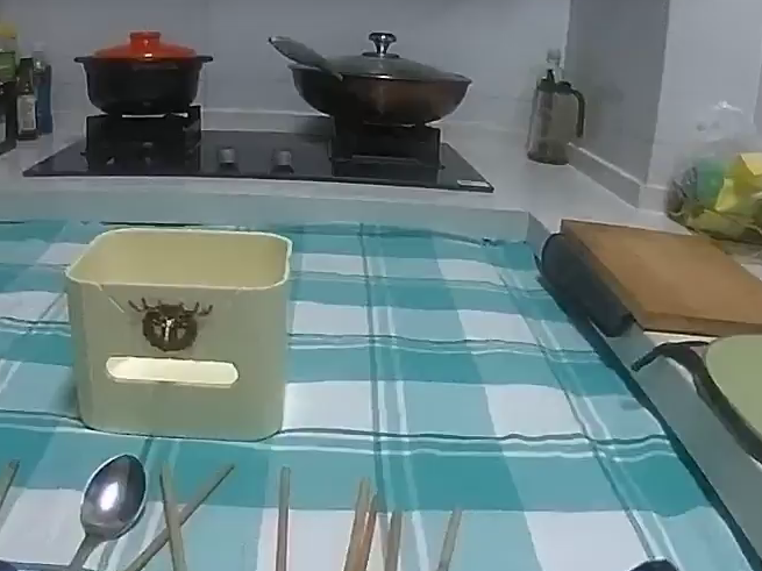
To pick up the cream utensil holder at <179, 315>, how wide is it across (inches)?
approx. 6.0 in
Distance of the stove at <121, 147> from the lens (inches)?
approx. 45.9 in
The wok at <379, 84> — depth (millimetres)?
approx. 1074 mm
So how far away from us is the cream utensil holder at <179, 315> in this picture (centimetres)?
approx. 48.0 cm
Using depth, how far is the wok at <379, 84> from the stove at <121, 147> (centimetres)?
approx. 45.1 cm
